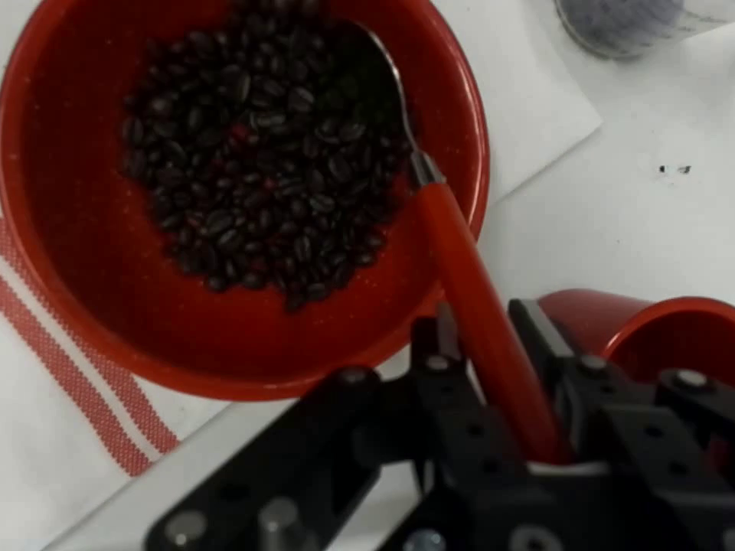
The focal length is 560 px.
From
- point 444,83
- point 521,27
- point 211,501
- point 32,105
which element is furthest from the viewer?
point 521,27

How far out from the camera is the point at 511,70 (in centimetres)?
25.8

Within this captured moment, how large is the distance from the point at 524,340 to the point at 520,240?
0.115 m

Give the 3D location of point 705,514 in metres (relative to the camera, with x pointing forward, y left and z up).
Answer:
(0.076, -0.047, -0.033)

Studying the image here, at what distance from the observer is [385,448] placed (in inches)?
4.70

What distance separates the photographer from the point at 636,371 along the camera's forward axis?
0.259 metres

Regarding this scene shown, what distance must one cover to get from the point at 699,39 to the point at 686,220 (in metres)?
0.090

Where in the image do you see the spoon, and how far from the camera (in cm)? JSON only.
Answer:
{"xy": [452, 230], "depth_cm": 16.7}

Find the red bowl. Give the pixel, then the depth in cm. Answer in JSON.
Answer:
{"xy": [196, 330], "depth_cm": 21.9}

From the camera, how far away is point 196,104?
8.81 inches

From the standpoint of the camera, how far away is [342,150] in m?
0.228

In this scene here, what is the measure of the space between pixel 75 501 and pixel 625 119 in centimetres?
30.5

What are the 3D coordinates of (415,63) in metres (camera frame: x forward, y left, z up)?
(0.210, -0.018, 0.079)

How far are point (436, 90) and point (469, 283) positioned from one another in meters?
0.091

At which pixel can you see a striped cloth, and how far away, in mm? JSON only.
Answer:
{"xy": [5, 268], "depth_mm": 227}

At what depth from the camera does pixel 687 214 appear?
0.284 metres

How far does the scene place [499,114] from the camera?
0.258m

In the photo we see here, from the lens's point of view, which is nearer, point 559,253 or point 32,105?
point 32,105

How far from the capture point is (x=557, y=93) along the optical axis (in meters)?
0.262

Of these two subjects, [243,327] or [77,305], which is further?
[243,327]
